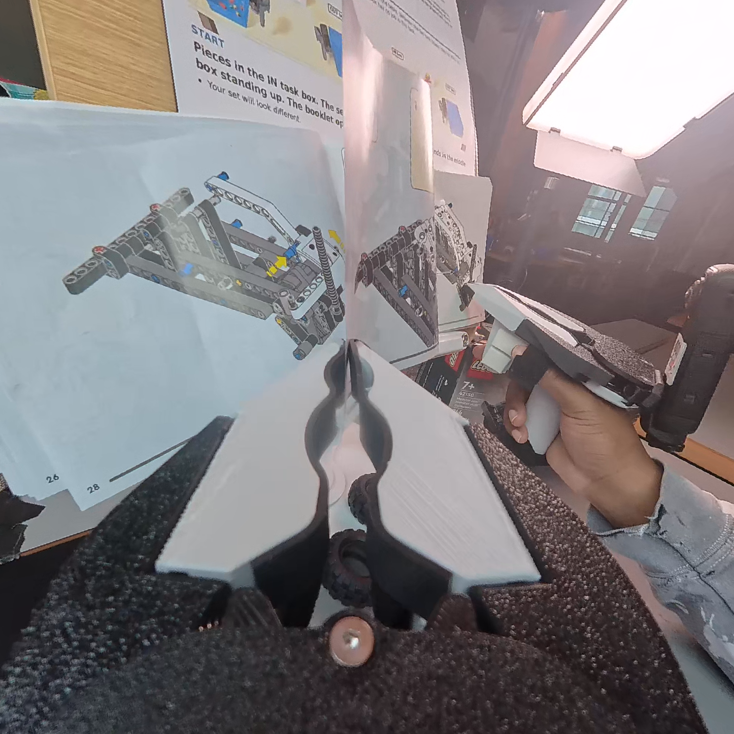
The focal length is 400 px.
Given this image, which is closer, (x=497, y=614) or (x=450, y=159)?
(x=497, y=614)

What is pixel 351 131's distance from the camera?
0.14 m

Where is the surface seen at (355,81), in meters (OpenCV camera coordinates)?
(-0.005, -0.099, 0.144)

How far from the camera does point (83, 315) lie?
0.494 feet

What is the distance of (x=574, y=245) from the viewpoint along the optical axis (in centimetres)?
403.5

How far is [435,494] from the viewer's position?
0.08 metres

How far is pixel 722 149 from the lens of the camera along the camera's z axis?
0.54 meters

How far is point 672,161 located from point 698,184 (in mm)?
50

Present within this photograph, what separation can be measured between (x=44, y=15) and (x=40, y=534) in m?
0.29

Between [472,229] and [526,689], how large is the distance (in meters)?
0.36

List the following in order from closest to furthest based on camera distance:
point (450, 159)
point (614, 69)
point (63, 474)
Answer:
point (63, 474), point (450, 159), point (614, 69)

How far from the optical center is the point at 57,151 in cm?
14.3

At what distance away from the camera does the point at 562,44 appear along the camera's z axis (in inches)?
101.21

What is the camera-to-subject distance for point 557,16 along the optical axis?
7.934 ft

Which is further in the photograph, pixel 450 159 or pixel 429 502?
pixel 450 159

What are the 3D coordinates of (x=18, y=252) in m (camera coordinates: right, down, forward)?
(-0.123, -0.040, 0.137)

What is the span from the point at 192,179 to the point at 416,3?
0.26 metres

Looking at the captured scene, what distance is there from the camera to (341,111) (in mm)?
254

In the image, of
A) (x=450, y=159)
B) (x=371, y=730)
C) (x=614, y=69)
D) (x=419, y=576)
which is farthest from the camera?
(x=614, y=69)

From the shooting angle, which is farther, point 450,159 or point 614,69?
point 614,69

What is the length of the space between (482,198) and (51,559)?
439 mm

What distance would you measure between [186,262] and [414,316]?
117 millimetres

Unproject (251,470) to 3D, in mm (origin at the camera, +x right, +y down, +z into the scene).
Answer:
(-24, 22, 80)
